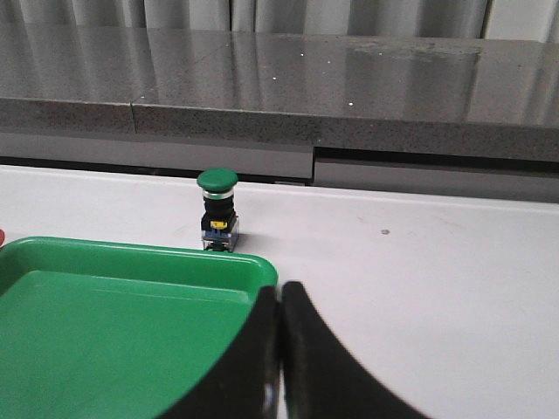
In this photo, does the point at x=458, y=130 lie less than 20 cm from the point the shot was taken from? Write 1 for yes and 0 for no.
0

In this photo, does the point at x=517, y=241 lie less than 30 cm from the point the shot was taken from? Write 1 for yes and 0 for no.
0

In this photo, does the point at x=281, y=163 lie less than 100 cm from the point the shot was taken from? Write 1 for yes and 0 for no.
1

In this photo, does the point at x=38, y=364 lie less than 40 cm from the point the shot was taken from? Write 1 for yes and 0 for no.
1

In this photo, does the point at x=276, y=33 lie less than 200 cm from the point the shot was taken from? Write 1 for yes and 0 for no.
1

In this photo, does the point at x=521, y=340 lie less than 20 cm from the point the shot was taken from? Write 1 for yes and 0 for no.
0

